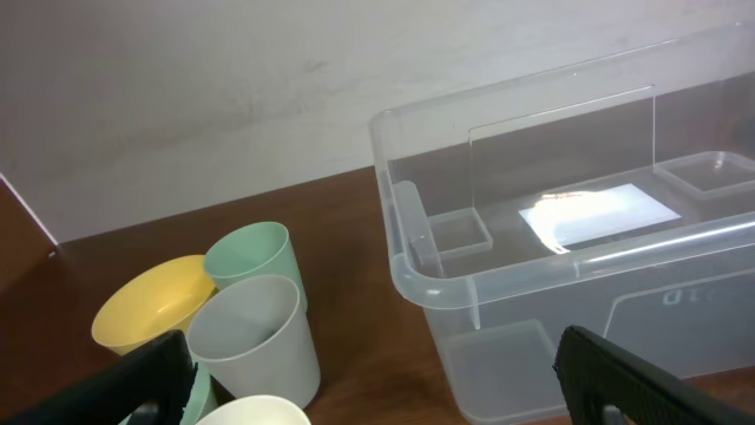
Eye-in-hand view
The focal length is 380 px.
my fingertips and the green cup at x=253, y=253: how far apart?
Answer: 292 millimetres
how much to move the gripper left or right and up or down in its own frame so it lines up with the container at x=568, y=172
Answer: right 209 millimetres; down 73 millimetres
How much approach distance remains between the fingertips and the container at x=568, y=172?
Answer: 328 millimetres
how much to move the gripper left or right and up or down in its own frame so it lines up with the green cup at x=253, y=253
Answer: left 119 millimetres; down 121 millimetres
